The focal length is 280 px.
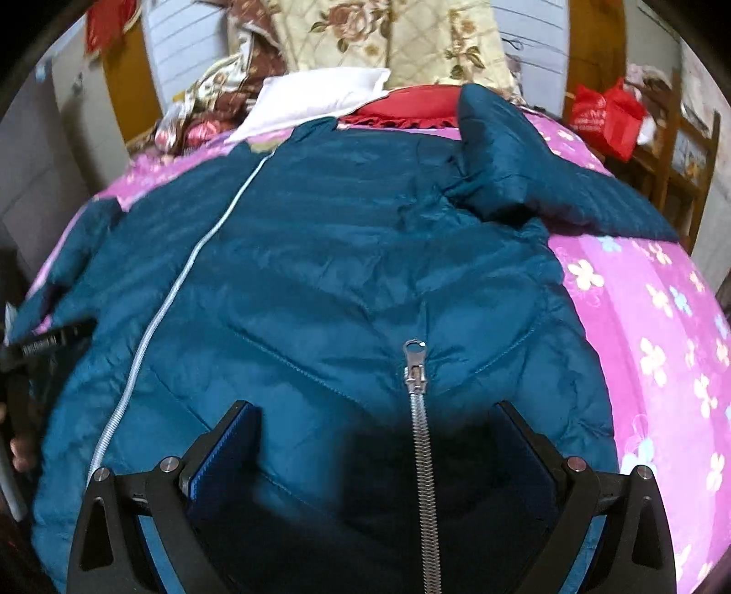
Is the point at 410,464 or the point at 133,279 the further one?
the point at 133,279

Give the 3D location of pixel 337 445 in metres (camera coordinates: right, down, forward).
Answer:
(-0.012, 0.050, 0.107)

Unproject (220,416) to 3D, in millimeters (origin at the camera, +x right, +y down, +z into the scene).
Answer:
(-69, 45, 115)

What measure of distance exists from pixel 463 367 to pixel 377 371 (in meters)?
0.040

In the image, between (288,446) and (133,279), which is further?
(133,279)

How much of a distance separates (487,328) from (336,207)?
0.516 feet

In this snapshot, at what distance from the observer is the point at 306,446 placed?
10.6 cm

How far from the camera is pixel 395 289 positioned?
0.157m

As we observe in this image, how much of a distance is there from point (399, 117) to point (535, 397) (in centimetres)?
58.9

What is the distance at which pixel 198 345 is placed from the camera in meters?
0.141

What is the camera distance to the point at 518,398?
0.365 ft

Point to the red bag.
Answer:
[606,117]

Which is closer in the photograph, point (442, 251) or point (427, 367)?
point (427, 367)

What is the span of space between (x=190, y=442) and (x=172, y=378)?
1.67 inches

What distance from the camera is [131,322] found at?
6.41 inches

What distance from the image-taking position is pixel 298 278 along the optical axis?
166 millimetres

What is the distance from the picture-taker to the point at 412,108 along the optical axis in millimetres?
472

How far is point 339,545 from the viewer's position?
0.265 feet
